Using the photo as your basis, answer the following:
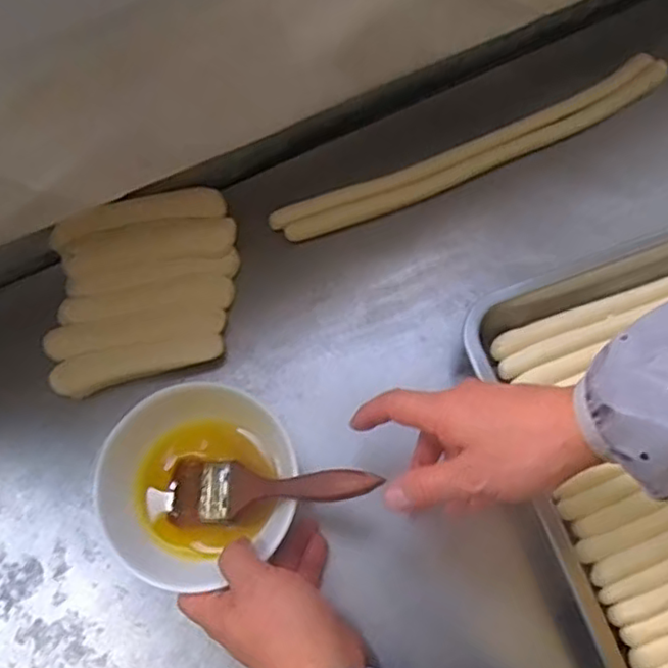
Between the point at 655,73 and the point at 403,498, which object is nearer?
the point at 403,498

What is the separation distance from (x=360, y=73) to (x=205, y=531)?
353 mm

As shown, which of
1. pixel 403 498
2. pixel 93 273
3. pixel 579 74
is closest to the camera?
pixel 403 498

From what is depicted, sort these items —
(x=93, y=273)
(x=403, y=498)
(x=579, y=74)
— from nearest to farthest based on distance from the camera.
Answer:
1. (x=403, y=498)
2. (x=93, y=273)
3. (x=579, y=74)

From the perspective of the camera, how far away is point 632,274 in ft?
1.83

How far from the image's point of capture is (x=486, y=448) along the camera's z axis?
15.02 inches

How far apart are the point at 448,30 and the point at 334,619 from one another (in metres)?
0.41

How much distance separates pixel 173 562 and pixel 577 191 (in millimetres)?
474

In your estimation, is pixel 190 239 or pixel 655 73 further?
pixel 655 73

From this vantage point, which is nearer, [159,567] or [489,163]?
[159,567]

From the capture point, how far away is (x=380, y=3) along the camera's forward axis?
1.386ft

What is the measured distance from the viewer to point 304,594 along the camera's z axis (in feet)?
1.40

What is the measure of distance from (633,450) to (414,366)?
25.3cm

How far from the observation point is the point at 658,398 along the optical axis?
31.9cm

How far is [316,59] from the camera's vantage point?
45.0cm

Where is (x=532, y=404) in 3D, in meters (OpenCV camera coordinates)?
(0.118, 0.042, 0.386)

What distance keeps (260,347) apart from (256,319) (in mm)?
26

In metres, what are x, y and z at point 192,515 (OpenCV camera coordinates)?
(-0.108, 0.138, 0.502)

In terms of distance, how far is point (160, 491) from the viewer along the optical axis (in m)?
0.51

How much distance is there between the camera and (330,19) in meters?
0.42

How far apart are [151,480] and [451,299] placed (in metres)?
0.29

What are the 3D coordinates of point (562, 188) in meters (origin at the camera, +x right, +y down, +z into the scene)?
(0.212, -0.135, 0.607)

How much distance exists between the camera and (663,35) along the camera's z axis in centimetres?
66.9
